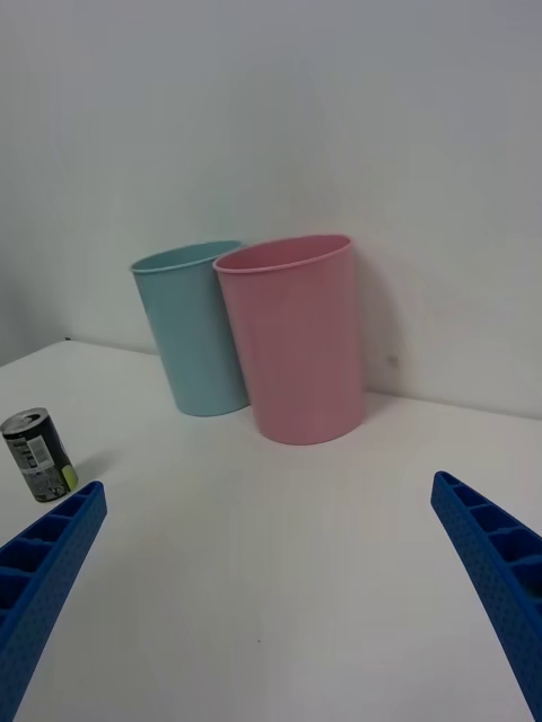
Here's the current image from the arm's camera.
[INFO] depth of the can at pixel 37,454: 49.6 centimeters
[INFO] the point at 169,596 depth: 37.4 centimeters
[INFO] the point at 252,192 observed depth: 60.7 centimeters
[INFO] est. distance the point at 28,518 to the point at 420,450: 44.5 centimeters
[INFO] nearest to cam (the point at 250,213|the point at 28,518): The point at 28,518
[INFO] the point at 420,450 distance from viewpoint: 48.9 centimeters
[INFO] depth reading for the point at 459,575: 34.1 centimeters
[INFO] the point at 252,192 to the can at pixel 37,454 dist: 42.7 centimeters
